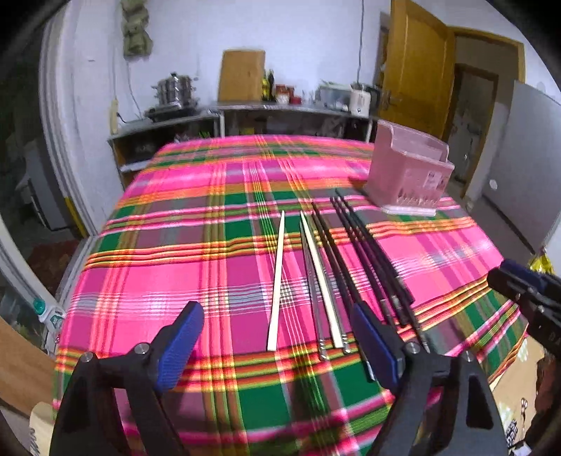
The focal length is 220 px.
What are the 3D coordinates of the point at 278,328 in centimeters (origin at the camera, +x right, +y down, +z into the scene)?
(0.0, 7.5, 18.5)

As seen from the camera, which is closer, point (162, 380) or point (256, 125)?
point (162, 380)

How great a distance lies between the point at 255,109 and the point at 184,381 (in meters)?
1.332

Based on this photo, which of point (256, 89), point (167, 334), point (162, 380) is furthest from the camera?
point (256, 89)

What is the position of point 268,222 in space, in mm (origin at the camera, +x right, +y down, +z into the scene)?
(-14, -32, 295)

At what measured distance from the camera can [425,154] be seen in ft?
1.014

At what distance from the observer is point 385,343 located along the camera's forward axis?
0.074m

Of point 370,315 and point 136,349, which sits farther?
point 370,315

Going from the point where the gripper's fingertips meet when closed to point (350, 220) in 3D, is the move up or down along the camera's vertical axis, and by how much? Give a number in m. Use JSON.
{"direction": "up", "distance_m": 0.072}

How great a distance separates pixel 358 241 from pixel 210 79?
169.5 cm

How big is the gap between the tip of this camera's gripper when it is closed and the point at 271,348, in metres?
0.067

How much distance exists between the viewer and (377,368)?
2.88 inches

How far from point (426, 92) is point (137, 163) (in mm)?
2346

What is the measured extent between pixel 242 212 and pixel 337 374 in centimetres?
24.3

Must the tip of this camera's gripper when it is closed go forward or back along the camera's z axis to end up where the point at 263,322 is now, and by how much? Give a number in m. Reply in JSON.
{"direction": "forward", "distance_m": 0.058}

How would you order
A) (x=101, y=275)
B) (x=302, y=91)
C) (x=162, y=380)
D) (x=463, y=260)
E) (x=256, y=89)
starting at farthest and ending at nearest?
(x=302, y=91), (x=256, y=89), (x=463, y=260), (x=101, y=275), (x=162, y=380)

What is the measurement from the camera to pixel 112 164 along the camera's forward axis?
1021mm

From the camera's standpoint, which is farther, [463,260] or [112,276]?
[463,260]

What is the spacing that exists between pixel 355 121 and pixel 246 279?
5.875ft

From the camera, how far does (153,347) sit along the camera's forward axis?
69 mm

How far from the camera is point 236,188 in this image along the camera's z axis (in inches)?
14.13

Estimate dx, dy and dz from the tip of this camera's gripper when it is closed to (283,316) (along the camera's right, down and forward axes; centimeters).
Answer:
(0.5, 3.2, 6.4)

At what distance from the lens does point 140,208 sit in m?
0.306

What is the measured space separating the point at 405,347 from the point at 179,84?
1.546m

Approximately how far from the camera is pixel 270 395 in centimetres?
14.0

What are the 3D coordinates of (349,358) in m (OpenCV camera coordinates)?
(0.063, 0.100, 0.164)

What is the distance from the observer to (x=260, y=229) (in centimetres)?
28.3
